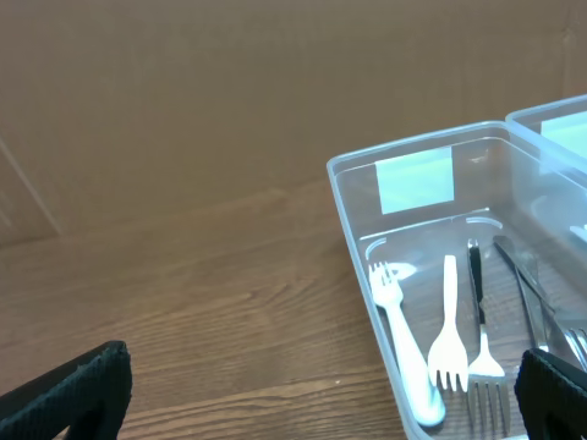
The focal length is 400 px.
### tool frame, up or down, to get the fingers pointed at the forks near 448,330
Down

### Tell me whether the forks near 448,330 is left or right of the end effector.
Right

